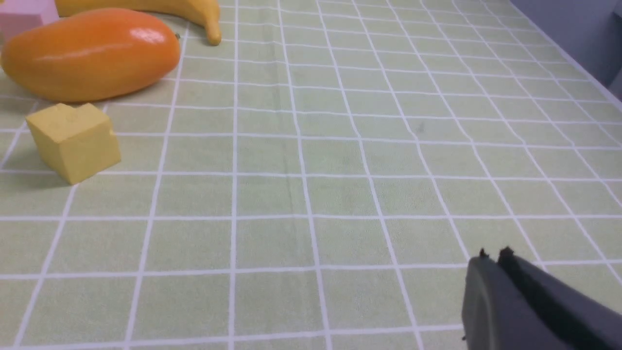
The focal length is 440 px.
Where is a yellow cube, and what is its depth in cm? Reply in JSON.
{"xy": [73, 141], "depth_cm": 26.1}
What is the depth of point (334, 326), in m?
0.23
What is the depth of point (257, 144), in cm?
33.1
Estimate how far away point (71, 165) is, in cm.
26.9
